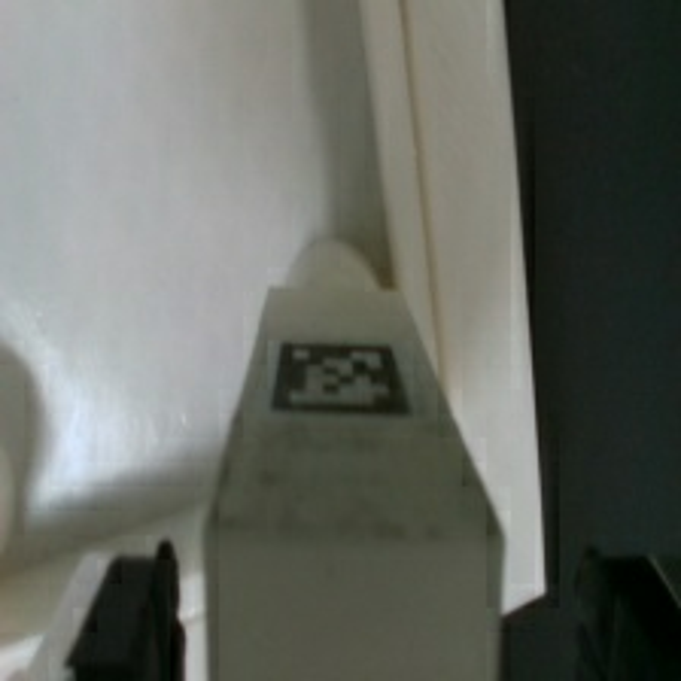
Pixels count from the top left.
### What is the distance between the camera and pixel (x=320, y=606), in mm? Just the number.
52

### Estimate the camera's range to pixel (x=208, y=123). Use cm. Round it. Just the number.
13

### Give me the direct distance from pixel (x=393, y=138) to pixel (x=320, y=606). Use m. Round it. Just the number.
0.07

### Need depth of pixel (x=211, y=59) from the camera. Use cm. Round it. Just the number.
13

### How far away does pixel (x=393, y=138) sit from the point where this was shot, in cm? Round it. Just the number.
11

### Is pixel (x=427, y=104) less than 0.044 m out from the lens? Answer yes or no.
no

